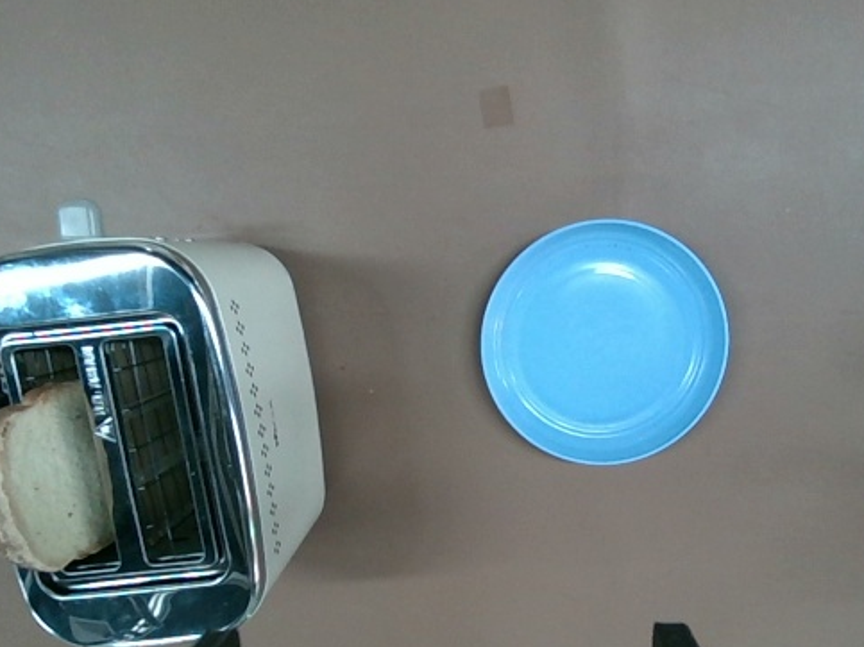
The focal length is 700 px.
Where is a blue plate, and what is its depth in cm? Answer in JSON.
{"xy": [607, 322], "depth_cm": 56.4}
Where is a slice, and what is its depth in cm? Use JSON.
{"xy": [43, 483], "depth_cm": 38.4}
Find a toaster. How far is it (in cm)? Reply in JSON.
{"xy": [177, 335], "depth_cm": 39.2}
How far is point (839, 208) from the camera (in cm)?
55.8
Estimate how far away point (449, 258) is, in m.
0.56
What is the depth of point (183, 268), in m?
0.39
